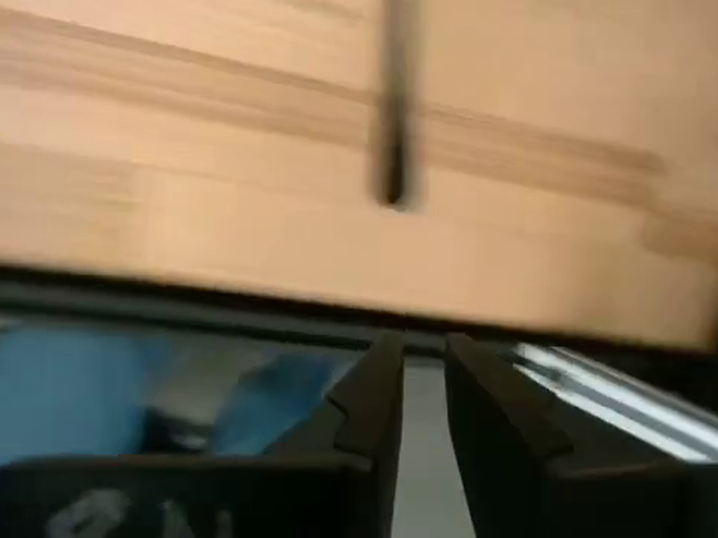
(1) What's the depth of the spot at pixel [709, 35] in this frame?
Solution: ~20.7 centimetres.
(2) Range to the spot at pixel [590, 202]?
Solution: ~22.9 centimetres.
(3) Estimate the camera's range to the spot at pixel [53, 57].
Solution: ~18.7 centimetres.
(4) Which of these is closer to the viewer: the spot at pixel [494, 510] or the spot at pixel [32, 431]?
Solution: The spot at pixel [494, 510].
(5) How far back from the lens is the spot at pixel [78, 76]?
Solution: ~19.0 centimetres.
(6) Along the viewing direction, how far away is the spot at pixel [630, 75]?
Solution: ~21.0 centimetres.
(7) Distance from the spot at pixel [494, 510] to the spot at pixel [709, 35]?
Solution: ~23.9 centimetres.
(8) Give an estimate of the distance between the spot at pixel [53, 57] and the spot at pixel [590, 202].
Solution: ~23.7 centimetres.
